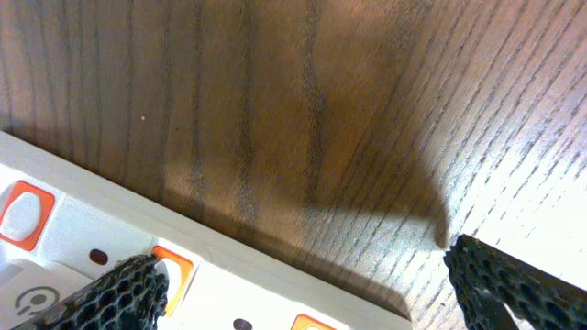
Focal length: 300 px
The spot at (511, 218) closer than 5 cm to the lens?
no
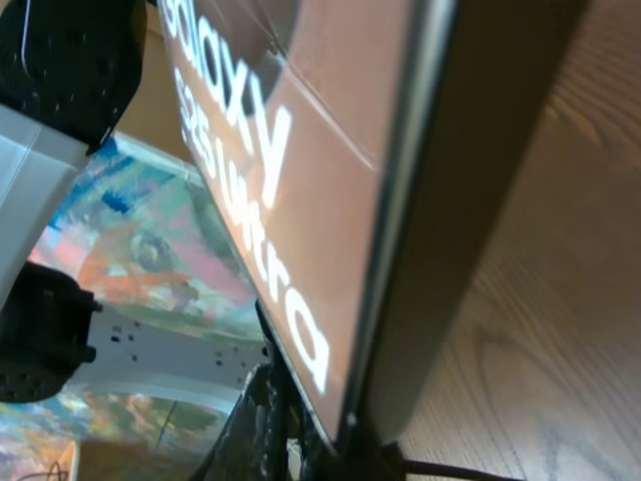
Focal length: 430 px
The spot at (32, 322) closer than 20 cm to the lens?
no
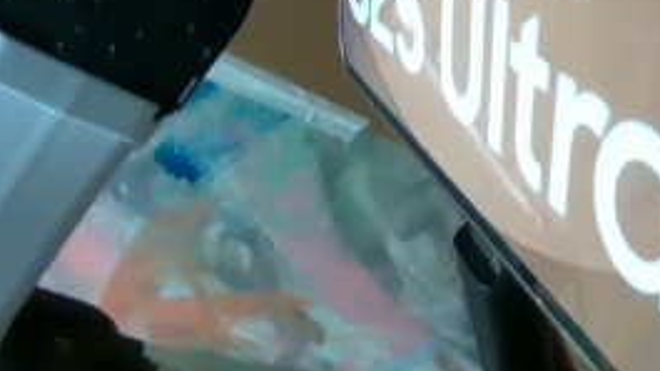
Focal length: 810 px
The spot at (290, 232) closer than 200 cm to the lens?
yes
